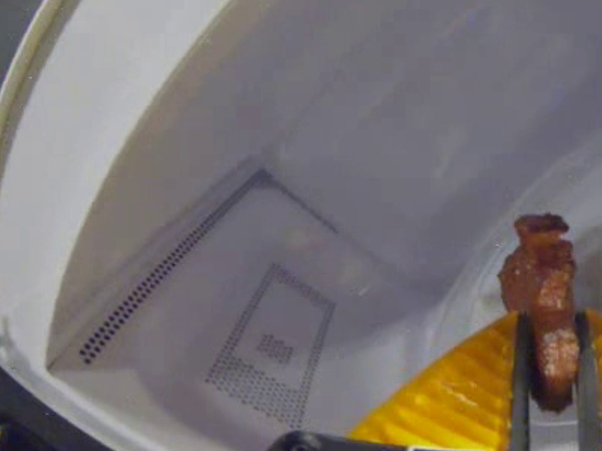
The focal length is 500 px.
Give the depth of the spot at pixel (335,408) relative to the camera. Reply in plain English.
I'd say 25.1 cm.
depth from camera for the spot at pixel (571,142)
Reply in plain English.
The spot at pixel (571,142) sits about 28.6 cm away.
Could you check if the spot at pixel (344,374) is closer to the camera than 20 cm? (yes/no)
No
